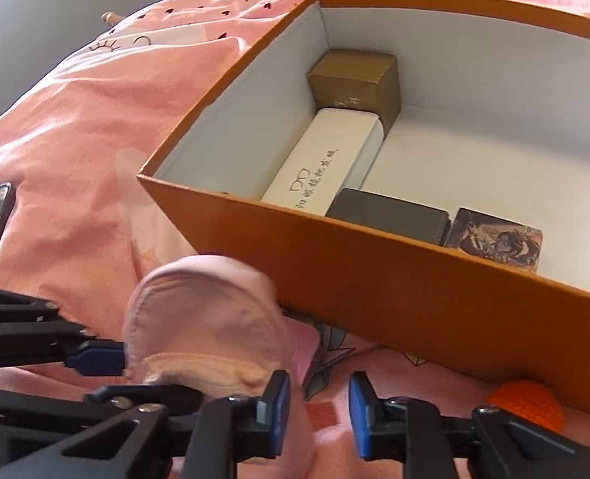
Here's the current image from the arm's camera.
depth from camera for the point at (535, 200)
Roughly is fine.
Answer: 0.25 m.
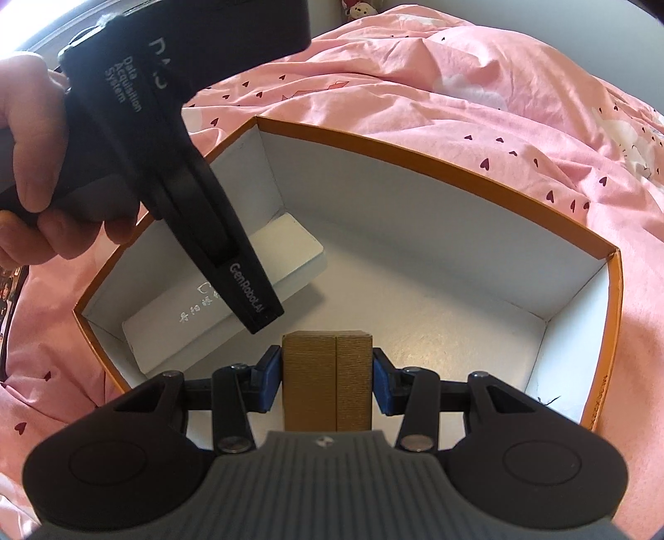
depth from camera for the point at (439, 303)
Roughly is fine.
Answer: 0.25 m.
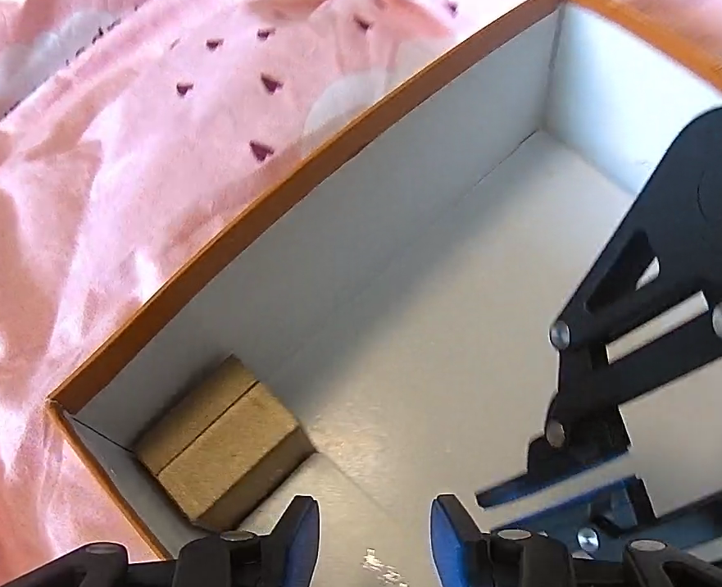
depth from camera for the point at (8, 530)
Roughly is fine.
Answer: 0.22 m.
